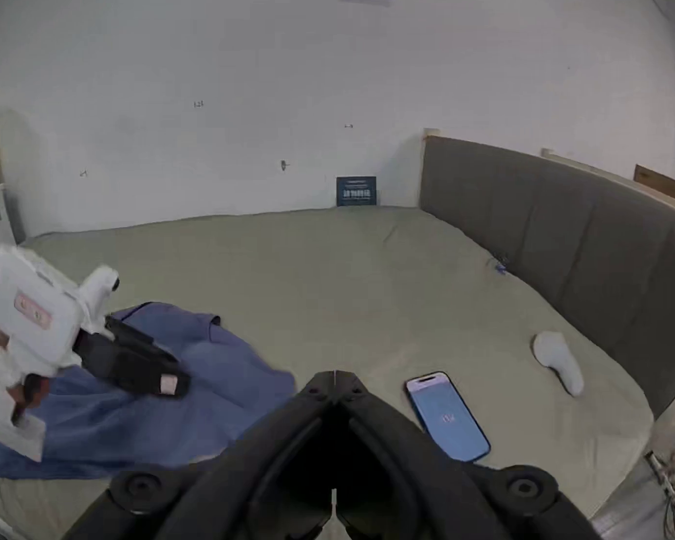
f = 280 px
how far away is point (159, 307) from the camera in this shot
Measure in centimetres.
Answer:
approx. 49.4 cm
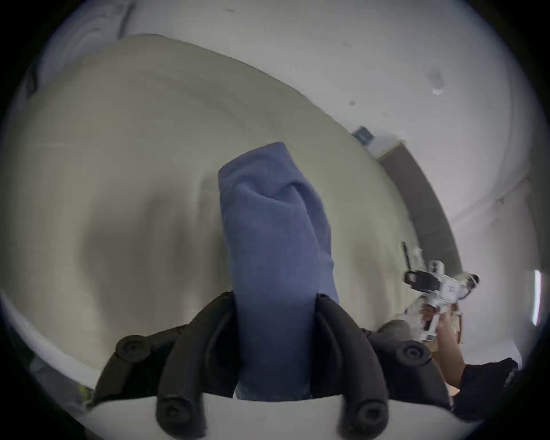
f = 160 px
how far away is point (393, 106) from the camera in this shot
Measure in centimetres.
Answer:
approx. 83.3 cm
